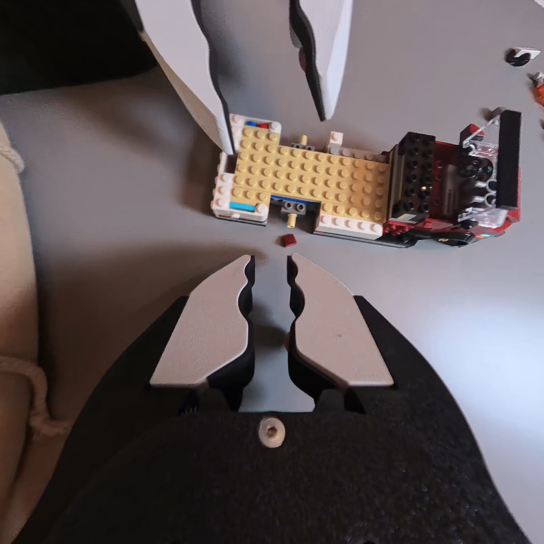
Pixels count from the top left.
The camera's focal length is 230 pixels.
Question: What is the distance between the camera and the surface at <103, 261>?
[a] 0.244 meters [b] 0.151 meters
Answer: b

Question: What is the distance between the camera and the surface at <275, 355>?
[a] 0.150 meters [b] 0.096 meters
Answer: a

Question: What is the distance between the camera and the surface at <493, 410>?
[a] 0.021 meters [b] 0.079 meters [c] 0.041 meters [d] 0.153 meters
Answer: d

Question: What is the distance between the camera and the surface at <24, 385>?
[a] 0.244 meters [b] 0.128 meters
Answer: b

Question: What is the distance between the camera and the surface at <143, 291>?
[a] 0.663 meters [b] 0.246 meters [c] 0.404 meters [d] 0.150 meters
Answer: d

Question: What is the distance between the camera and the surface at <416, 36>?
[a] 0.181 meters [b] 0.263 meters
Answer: a

